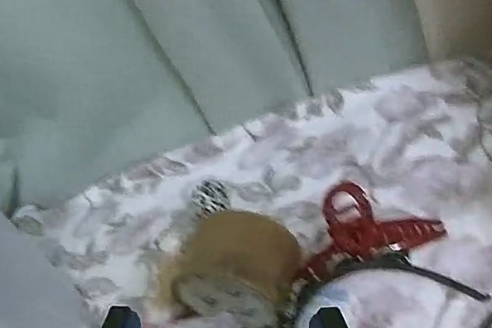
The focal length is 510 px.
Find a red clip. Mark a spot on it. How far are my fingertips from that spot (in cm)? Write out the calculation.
Where the fingertips would meet: pixel (222, 323), depth ≈ 12.9 cm
Red clip: pixel (354, 231), depth ≈ 35.1 cm
Ahead = object depth − fingertip depth = 35.1 − 12.9 = 22.2 cm
Right of the fingertips ≈ 9.6 cm
Down from the fingertips ≈ -0.2 cm
Straight-line distance = √(ahead² + right² + down²) = √(22.2² + 9.6² + (-0.2)²) = 24.2 cm
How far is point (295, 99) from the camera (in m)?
0.518
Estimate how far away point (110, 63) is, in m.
0.502
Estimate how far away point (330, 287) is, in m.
0.341
